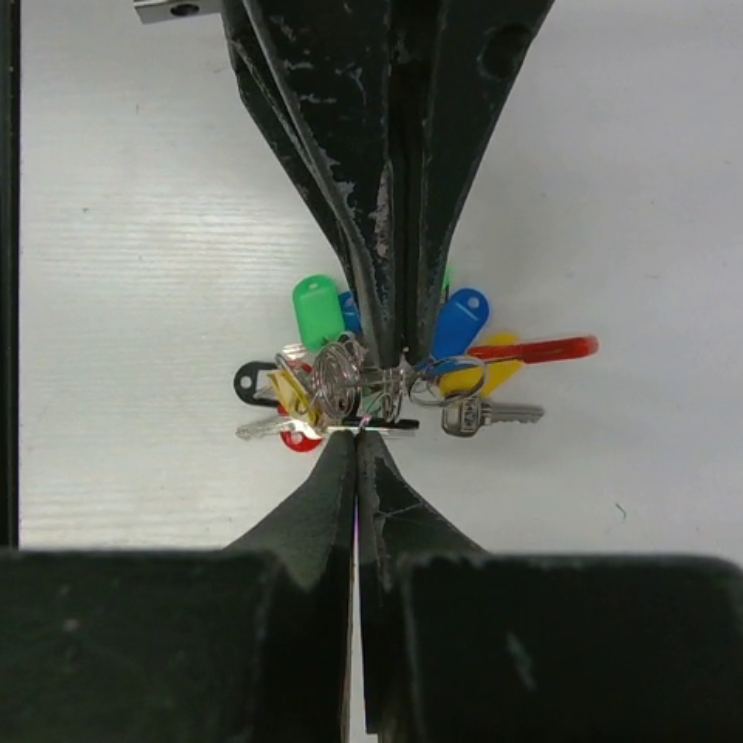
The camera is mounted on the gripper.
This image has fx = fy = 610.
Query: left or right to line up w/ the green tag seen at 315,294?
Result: Left
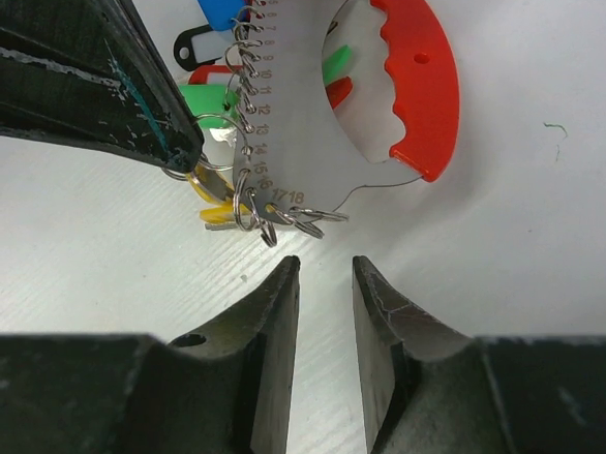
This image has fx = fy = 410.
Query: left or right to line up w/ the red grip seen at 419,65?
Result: Right
